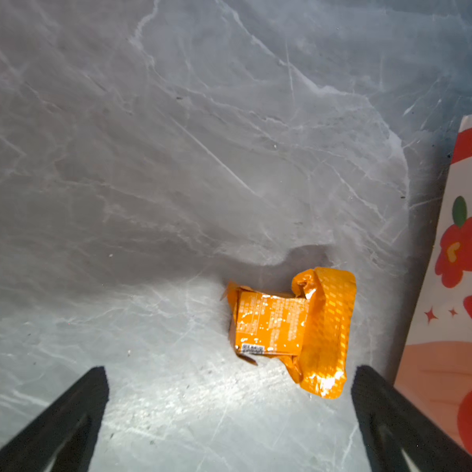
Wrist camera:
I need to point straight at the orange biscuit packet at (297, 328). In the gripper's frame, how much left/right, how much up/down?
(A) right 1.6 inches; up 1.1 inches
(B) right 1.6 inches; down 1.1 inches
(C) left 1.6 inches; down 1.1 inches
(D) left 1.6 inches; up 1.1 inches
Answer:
B
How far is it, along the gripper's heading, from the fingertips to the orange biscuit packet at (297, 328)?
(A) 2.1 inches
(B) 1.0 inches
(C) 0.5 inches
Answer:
A
